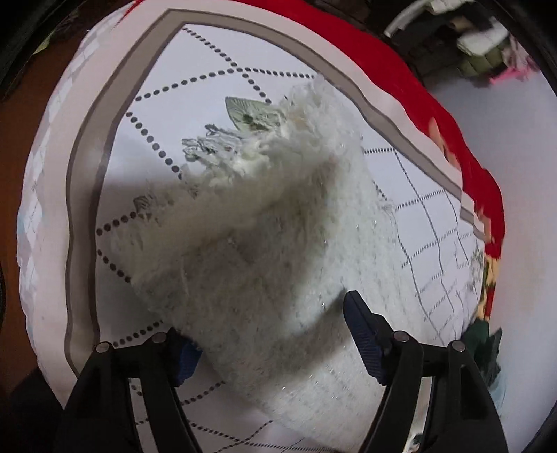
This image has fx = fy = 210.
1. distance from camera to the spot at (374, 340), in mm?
73 mm.
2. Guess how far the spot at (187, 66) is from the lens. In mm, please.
78 mm.
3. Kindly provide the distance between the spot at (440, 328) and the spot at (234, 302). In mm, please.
315 mm.
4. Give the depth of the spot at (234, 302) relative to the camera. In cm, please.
8.7 cm.
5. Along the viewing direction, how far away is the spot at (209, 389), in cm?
8.4 cm.
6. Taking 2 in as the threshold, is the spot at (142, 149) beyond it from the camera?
Yes.
